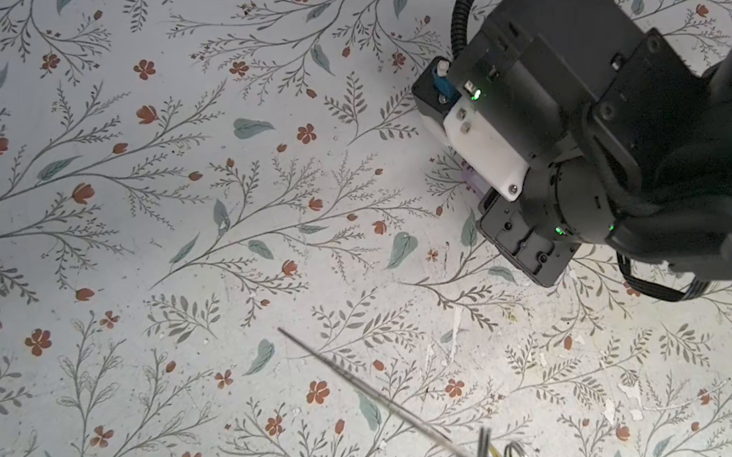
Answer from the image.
Operator: Give me the depth of the surface at (520, 234).
(a) 0.132 metres
(b) 0.279 metres
(c) 0.587 metres
Robot: (b)
Operator: For this image, determine the depth of the surface at (229, 392).
(a) 0.362 metres
(b) 0.223 metres
Robot: (a)
Operator: Which object, the surface at (726, 261) or the surface at (94, 25), has more distance to the camera?
(a) the surface at (94, 25)
(b) the surface at (726, 261)
Robot: (a)
Operator: From the camera, how far is the surface at (617, 284)?
(a) 0.356 metres
(b) 0.679 metres
Robot: (a)
Operator: Distance, the surface at (584, 203) to the surface at (726, 261)?
(a) 0.043 metres
(b) 0.078 metres
Robot: (b)
